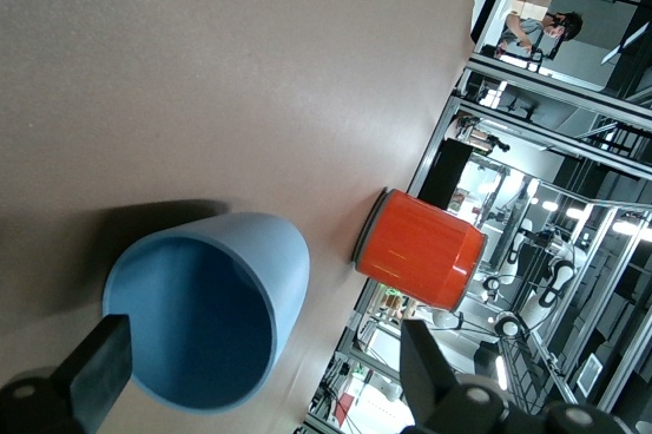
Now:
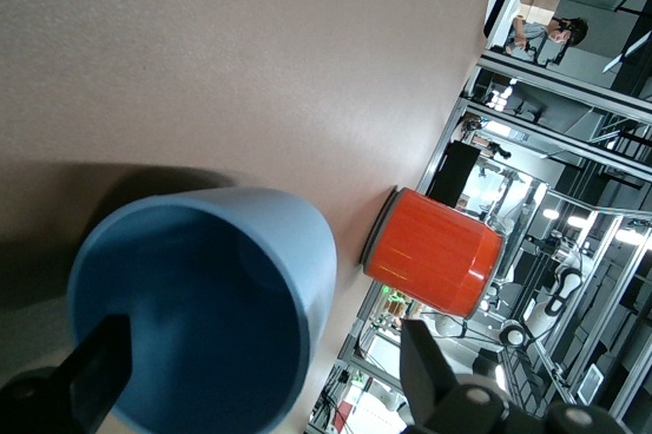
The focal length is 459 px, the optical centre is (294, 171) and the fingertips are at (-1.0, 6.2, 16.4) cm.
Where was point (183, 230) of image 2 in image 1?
[185, 254]
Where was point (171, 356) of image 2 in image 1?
[178, 347]
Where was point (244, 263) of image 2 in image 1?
[236, 272]
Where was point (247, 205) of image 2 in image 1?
[234, 234]
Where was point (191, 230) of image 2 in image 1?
[192, 254]
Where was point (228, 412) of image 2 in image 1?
[221, 388]
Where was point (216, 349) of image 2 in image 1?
[213, 342]
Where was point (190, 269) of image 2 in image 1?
[192, 279]
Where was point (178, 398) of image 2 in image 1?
[184, 378]
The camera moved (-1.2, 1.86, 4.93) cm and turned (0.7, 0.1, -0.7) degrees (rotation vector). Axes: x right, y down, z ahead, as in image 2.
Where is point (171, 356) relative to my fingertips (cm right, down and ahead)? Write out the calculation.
In image 1: (178, 347)
Lens distortion: small
Corrected for the turn = (178, 347) rotated by (-0.7, -0.1, 0.7) degrees = (174, 352)
Parallax in y = 352 - 356 = -4 px, too small to triangulate
Depth by eye ≈ 16.5 cm
Right of the camera = (x - centre x) · depth / focal length = (171 - 294) · 16.5 / 459 = -4.4 cm
Down from the camera = (y - centre y) · depth / focal length = (356 - 171) · 16.5 / 459 = 6.7 cm
Offset = (right, down, depth) - fingertips = (-4.4, 6.7, 16.5) - (-1.0, 6.2, 16.4) = (-3.4, 0.5, 0.1) cm
If I closed now, would that point be between the fingertips? maybe
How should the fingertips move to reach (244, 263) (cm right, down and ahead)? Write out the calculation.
In image 1: (236, 272)
Lens distortion: small, but the parallax is too slight for a reliable depth
Depth by eye ≈ 21.6 cm
Right of the camera = (x - centre x) · depth / focal length = (244 - 294) · 21.6 / 459 = -2.4 cm
Down from the camera = (y - centre y) · depth / focal length = (263 - 171) · 21.6 / 459 = 4.3 cm
Offset = (right, down, depth) - fingertips = (-2.4, 4.3, 21.6) - (-1.0, 6.2, 16.4) = (-1.4, -1.9, 5.2) cm
If I closed now, would that point be between the fingertips? no
